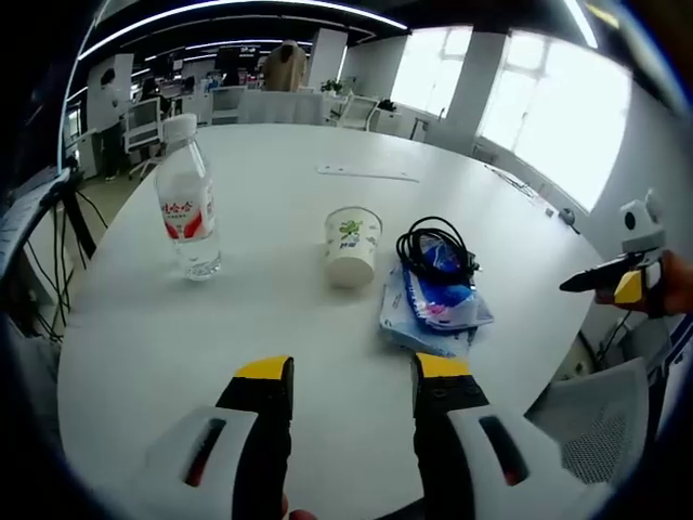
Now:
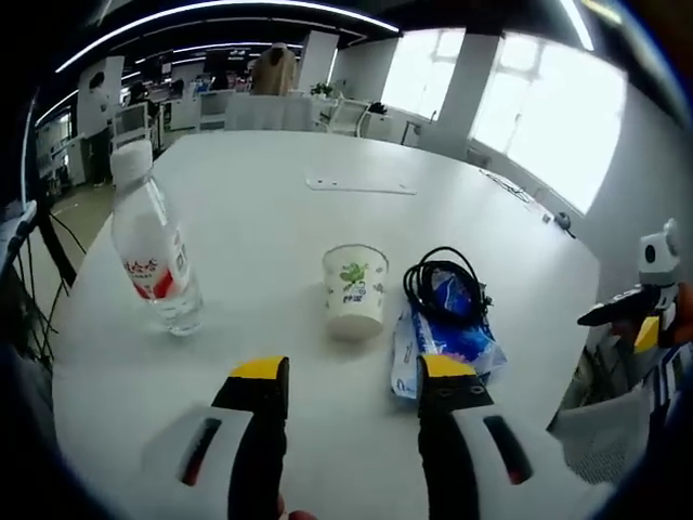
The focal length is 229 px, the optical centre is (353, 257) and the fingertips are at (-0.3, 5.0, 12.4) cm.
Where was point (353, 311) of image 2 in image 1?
[348, 254]
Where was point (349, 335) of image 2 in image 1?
[345, 282]
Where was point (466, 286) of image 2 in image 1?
[455, 253]
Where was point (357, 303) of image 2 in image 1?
[351, 248]
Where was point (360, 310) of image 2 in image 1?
[353, 254]
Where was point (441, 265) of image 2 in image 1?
[431, 233]
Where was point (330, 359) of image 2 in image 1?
[328, 303]
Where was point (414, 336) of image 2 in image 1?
[403, 288]
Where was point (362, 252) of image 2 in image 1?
[359, 213]
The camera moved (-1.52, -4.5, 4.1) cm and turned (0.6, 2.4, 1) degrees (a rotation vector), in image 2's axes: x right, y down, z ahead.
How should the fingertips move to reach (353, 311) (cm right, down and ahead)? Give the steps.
Same point in image 1: (348, 254)
Lens distortion: small
With the camera's turn undone = (348, 254) rotated by (-0.6, -2.4, -1) degrees = (338, 257)
Shift in y = 257 - 311 = -54 px
Pixels from centre = 257 - 257 = 0 px
Depth = (focal length * move down - pixels from centre * move ahead) / shift = (229 * (-4.5) - 0 * 4.1) / (-54) = (-1030.5 - 0) / (-54) = -1030.5 / (-54) = 19.1 cm
Right of the camera = (x - centre x) * depth / focal length = (353 - 353) * 19.1 / 229 = 0.0 cm
Down from the camera = (y - centre y) * depth / focal length = (311 - 257) * 19.1 / 229 = 4.5 cm
From the fingertips = (right, down, depth) - fingertips = (0.0, 4.5, 19.1) - (-0.3, 5.0, 12.4) = (0.3, -0.5, 6.7) cm
Between the fingers? no
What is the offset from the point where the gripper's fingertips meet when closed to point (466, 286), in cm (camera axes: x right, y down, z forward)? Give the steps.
Same point in image 1: (455, 253)
Lens distortion: too large to triangulate
Depth by eye: about 27.2 cm
Right of the camera: about 14.7 cm
Down from the camera: about 3.7 cm
From the fingertips = (right, down, depth) - fingertips = (14.7, 3.7, 27.2) - (-0.3, 5.0, 12.4) = (15.0, -1.3, 14.8) cm
Between the fingers? no
